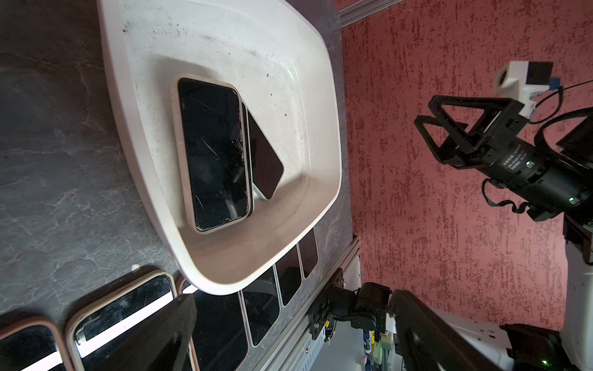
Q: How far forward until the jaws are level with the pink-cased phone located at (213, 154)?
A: 16 cm forward.
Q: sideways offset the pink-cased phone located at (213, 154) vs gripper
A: For the pink-cased phone located at (213, 154): 9 cm to the left.
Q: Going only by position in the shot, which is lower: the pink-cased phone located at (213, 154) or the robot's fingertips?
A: The robot's fingertips are lower in the shot.
